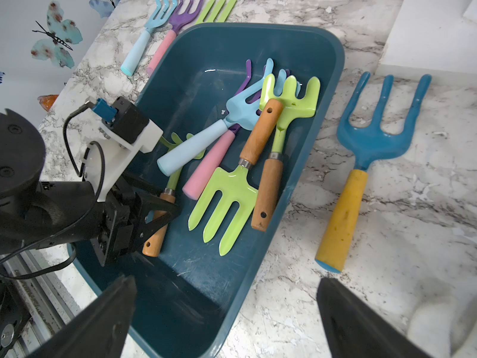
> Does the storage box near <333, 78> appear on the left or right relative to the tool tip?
right
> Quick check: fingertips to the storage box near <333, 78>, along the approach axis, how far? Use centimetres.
15.5
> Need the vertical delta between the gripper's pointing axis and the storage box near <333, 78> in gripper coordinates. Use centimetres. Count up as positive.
+8.1
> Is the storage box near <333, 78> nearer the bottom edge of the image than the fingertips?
no
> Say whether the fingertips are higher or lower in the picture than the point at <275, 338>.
higher
